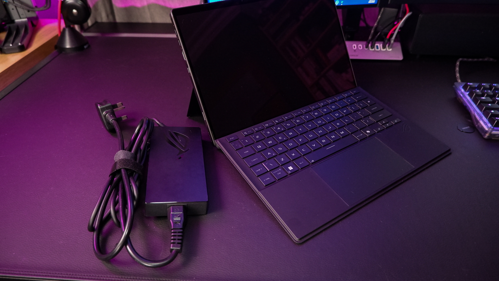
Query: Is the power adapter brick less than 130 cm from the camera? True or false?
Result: True.
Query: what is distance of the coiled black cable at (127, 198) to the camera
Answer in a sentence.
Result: It's roughly 48.3 cm from the lens.
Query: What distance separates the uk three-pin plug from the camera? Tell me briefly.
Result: Somewhere near 63.1 cm.
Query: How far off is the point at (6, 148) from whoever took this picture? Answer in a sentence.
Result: The depth is 59.4 cm.
